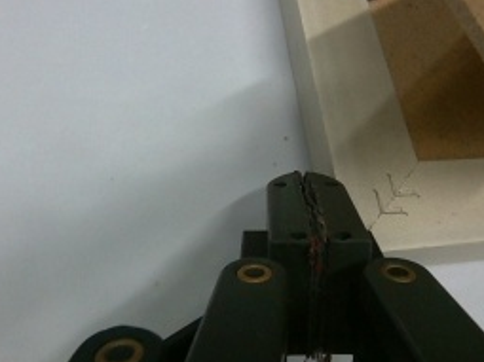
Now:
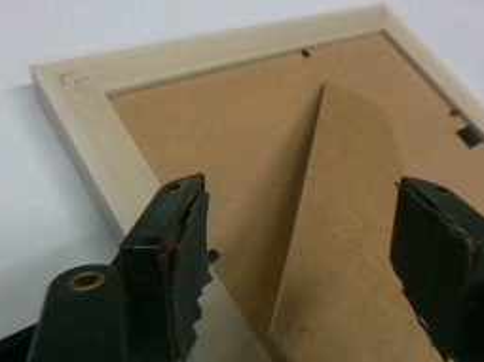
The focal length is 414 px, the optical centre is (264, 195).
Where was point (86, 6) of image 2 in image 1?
out of view
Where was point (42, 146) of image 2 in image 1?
out of view
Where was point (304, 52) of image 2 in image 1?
out of view
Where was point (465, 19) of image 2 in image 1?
out of view
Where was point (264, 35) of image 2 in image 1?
out of view
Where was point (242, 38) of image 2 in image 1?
out of view
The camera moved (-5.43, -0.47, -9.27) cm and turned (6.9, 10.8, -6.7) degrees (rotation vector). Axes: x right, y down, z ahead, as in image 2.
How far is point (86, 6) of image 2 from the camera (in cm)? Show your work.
Same point in image 1: out of view, so can't triangulate
Estimated depth ~ 23.8 cm
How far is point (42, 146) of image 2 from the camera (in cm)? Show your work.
Same point in image 1: out of view, so can't triangulate
Estimated depth ~ 18.4 cm
